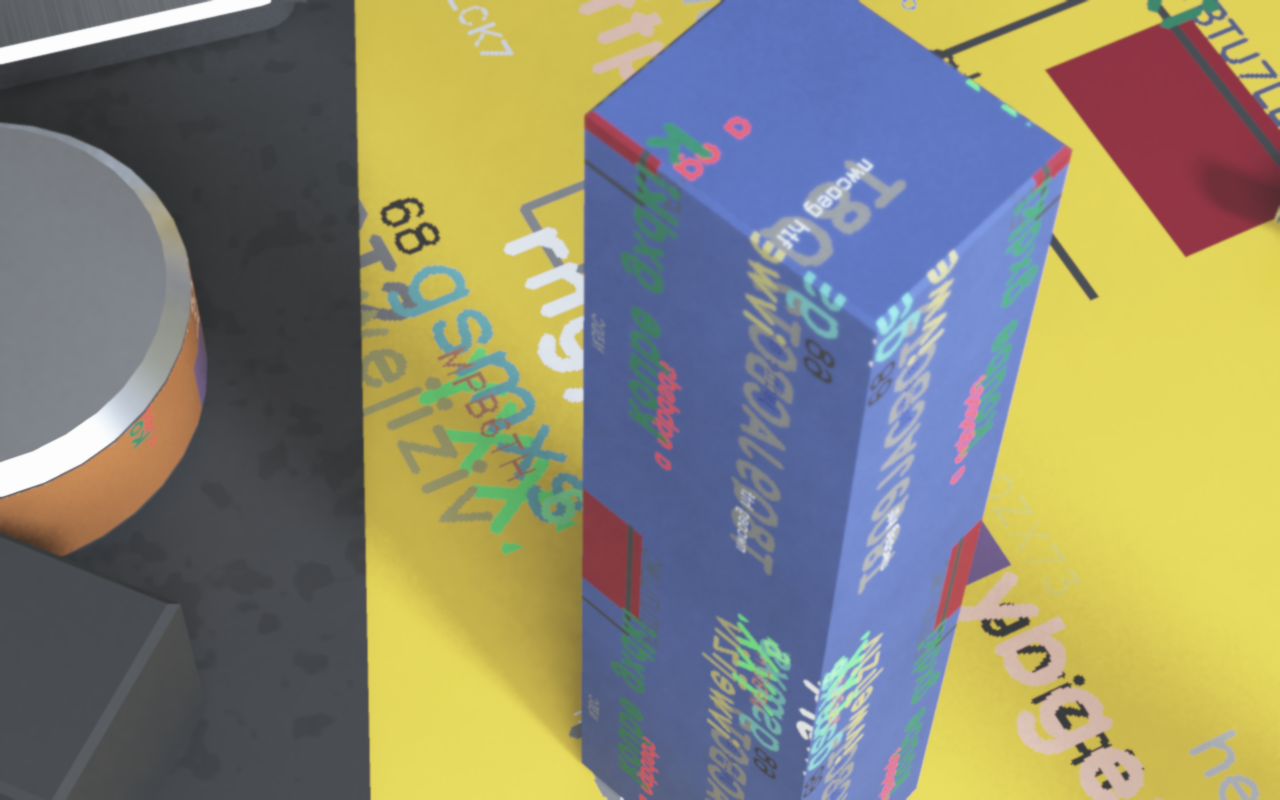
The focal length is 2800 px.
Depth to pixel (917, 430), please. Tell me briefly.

The camera is 36.6 centimeters from pixel (917, 430).

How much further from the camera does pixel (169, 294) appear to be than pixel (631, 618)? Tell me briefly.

I'd say 7.2 centimeters.

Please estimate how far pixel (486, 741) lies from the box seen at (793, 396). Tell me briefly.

~17.1 centimeters

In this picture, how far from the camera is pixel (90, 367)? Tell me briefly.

I'd say 50.3 centimeters.

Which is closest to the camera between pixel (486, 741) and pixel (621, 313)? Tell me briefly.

Pixel (621, 313), it seems.

